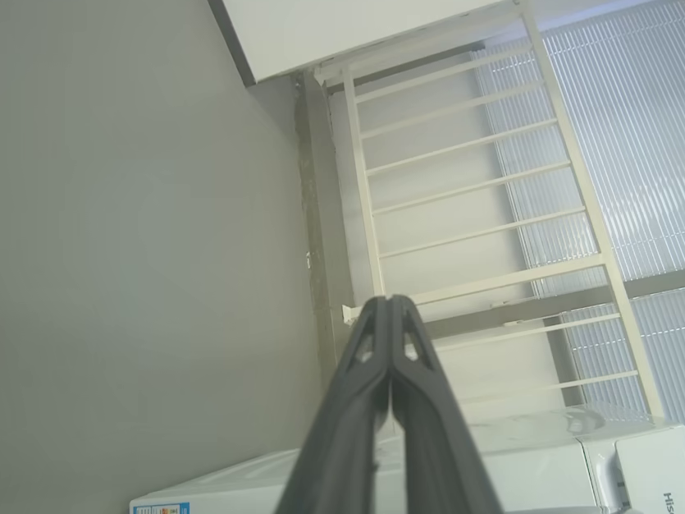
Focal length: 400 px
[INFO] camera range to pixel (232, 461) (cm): 88
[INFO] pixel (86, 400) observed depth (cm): 65
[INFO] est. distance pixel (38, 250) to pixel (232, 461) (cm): 55
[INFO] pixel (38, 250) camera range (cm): 64
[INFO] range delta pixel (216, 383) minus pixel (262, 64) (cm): -39
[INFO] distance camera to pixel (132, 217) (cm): 81
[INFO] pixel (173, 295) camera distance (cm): 86
